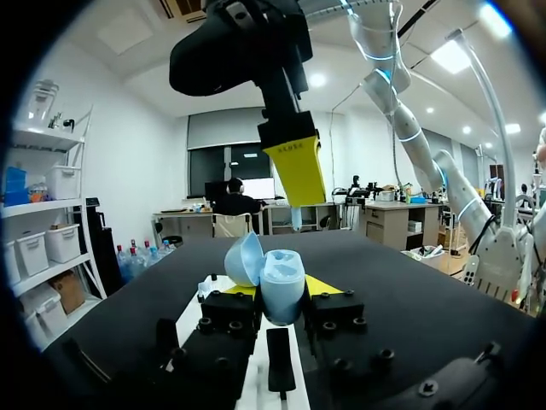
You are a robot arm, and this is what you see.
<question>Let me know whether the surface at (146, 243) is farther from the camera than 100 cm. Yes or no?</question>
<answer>Yes</answer>
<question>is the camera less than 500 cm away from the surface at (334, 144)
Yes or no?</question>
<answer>Yes</answer>
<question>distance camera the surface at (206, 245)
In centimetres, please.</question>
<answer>57.8 cm</answer>
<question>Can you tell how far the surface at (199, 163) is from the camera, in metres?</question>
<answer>2.902 m</answer>
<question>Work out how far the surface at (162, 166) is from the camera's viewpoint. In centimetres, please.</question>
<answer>239.0 cm</answer>
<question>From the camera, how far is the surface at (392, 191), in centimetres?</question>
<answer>236.1 cm</answer>
